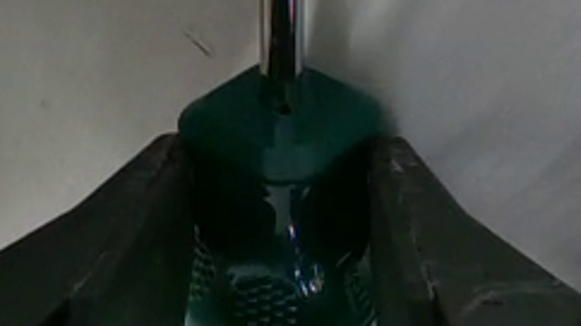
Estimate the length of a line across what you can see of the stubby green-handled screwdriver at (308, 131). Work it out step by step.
Actual size ≈ 2.8 cm
Edge pixels: (181, 131), (378, 131)
Size in pixels = 378 - 181 = 197 px
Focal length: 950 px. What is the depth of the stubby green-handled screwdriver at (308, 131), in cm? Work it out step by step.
Depth = focal length * actual size / size in pixels = 950 * 2.8 / 197 = 13.5 cm
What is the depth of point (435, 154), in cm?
14.7
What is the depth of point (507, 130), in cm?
13.8
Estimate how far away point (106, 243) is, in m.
0.098
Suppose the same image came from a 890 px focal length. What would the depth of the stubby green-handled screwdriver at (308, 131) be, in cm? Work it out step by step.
Depth = focal length * actual size / size in pixels = 890 * 2.8 / 197 = 12.6 cm
